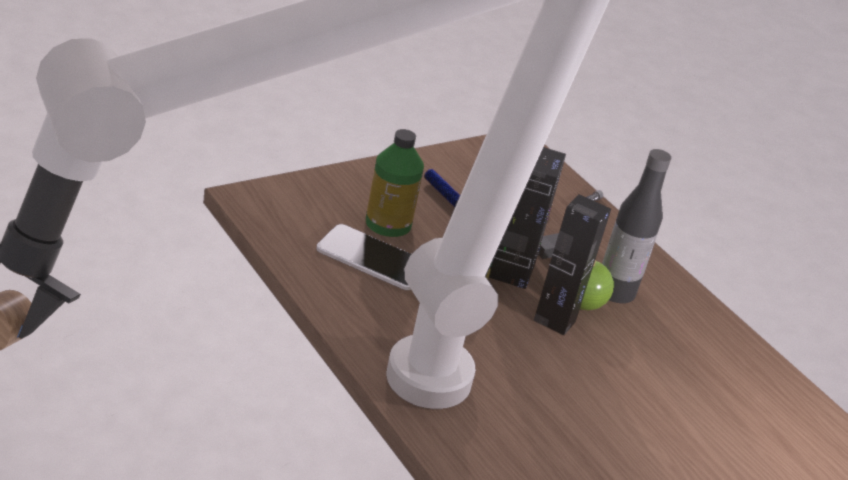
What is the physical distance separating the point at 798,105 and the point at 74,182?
11.773ft

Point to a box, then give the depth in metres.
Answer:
[571, 264], 1.684 metres

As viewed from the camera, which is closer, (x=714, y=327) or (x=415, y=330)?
(x=415, y=330)

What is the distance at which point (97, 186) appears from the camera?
10.928 feet

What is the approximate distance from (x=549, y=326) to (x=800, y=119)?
2845mm

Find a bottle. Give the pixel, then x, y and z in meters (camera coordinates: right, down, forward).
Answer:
[636, 229], at (0.288, -0.014, 1.751)

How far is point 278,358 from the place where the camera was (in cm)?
292.3

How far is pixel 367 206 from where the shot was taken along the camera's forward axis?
1.910m

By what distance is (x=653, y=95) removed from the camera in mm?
4279

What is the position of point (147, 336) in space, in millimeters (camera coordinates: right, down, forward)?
(-622, 217, 2906)

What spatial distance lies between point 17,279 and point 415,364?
1.685 metres

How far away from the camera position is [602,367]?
67.08 inches

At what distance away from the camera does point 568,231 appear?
1663 mm

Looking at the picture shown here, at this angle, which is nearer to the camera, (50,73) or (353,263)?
(50,73)

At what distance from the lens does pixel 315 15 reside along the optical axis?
1224 millimetres

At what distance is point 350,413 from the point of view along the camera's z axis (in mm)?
2820

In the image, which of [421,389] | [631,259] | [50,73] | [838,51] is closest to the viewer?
[50,73]

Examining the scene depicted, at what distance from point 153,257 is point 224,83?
1.986 metres

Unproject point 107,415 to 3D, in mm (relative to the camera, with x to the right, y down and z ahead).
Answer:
(-659, 365, 2690)
